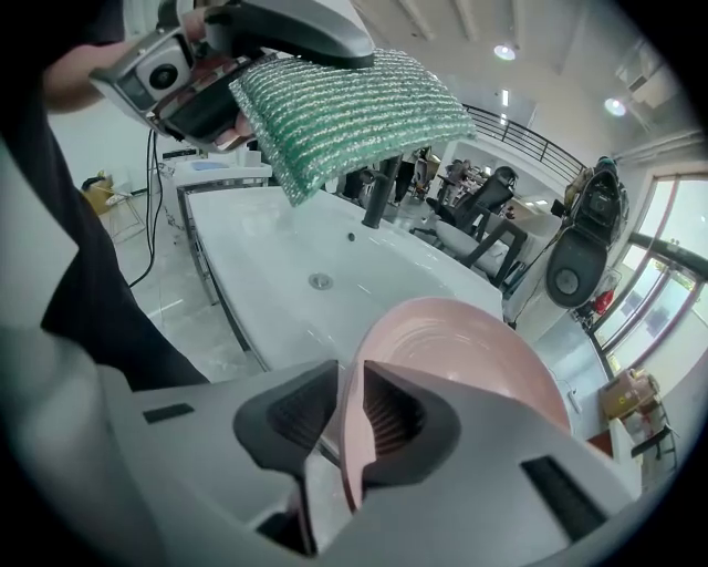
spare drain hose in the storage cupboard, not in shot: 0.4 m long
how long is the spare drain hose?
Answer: 0.4 m
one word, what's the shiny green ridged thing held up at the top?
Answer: sponge
Given 4 inches, is pixel (472, 309) nearer the camera than that? (yes/no)
Answer: no
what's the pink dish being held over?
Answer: the white sink basin
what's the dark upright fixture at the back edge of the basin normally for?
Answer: It's a faucet, used to run water into the sink.
